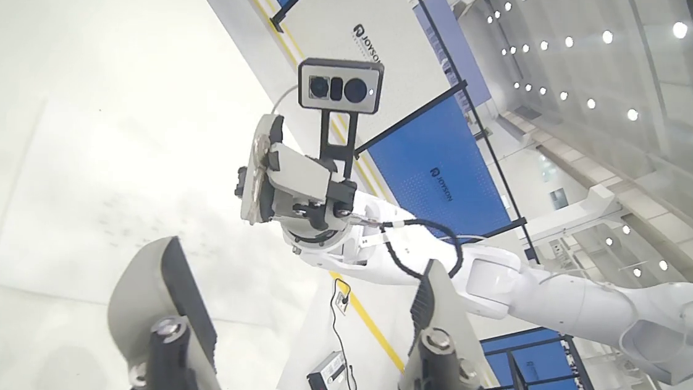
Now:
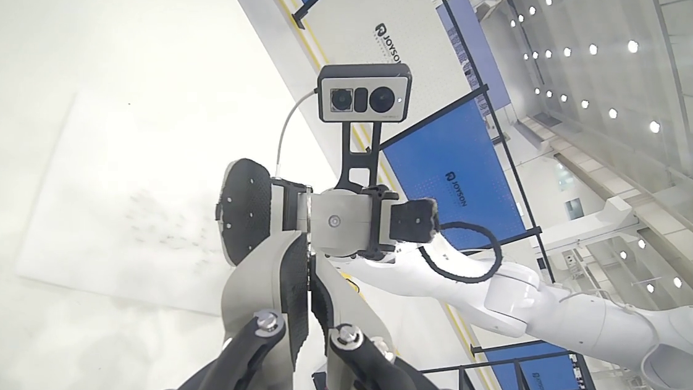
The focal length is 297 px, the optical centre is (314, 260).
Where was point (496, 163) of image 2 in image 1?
[479, 158]
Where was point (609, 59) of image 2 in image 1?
[585, 50]
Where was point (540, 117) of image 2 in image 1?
[520, 111]
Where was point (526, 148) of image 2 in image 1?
[508, 141]
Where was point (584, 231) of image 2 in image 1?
[569, 220]
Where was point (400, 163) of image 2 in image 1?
[385, 161]
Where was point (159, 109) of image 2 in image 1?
[131, 114]
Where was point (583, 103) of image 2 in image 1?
[562, 95]
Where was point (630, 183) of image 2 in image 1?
[611, 171]
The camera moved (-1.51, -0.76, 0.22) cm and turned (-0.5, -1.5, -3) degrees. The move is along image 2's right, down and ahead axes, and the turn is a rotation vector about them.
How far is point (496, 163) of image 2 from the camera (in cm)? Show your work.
In image 1: (479, 158)
Lens distortion: small
With the camera's turn undone = (479, 158) rotated by (0.5, 1.5, 3) degrees = (495, 163)
Parallax in x = 495 - 496 = -1 px, too small to triangulate
Depth by eye ≈ 257.8 cm
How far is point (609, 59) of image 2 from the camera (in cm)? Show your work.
In image 1: (585, 50)
Lens distortion: too large to triangulate
Depth by eye ≈ 475.3 cm
